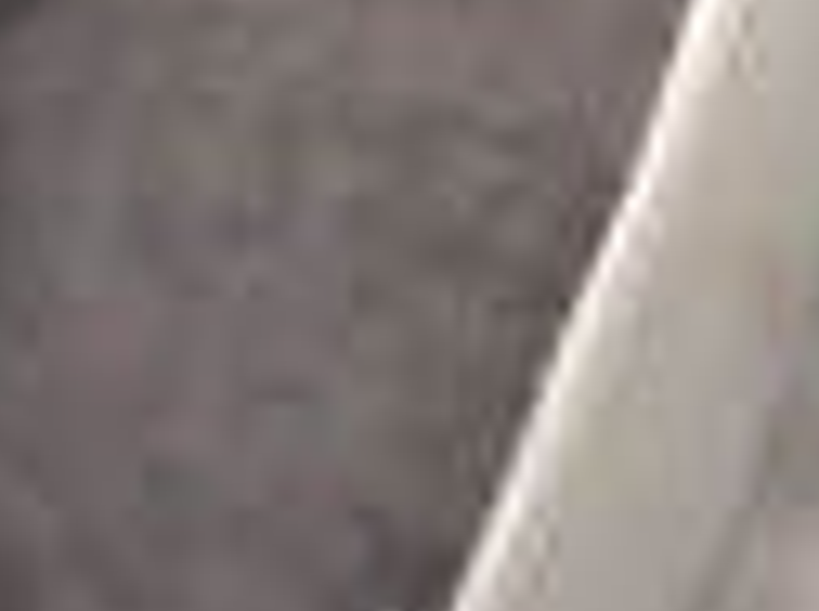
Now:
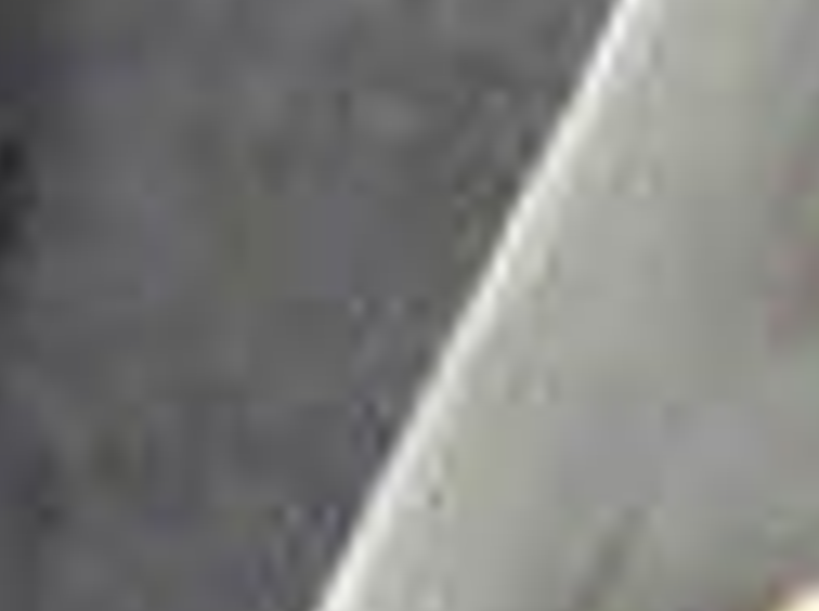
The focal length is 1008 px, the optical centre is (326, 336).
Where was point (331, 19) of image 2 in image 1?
[273, 78]
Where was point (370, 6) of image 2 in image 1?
[312, 61]
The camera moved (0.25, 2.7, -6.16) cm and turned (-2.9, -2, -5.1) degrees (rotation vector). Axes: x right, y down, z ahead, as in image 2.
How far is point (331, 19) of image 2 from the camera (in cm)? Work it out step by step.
Match in image 1: (273, 78)
Lens distortion: too large to triangulate
Depth by eye ≈ 154.1 cm
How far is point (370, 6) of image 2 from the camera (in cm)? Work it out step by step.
Match in image 1: (312, 61)
Lens distortion: too large to triangulate
Depth by eye ≈ 150.7 cm
